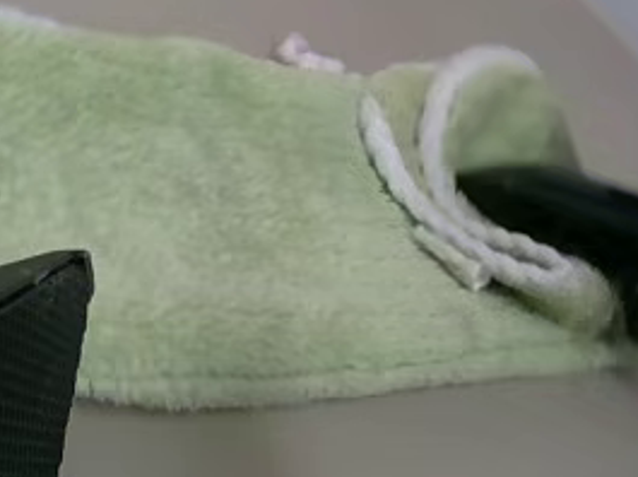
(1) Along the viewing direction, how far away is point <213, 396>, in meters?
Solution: Roughly 0.21 meters.
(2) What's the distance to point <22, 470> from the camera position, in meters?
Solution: I'd say 0.08 meters.
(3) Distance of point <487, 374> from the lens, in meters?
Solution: I'd estimate 0.30 meters.
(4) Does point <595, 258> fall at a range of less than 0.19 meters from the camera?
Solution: nope
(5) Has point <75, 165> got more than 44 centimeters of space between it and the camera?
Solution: nope
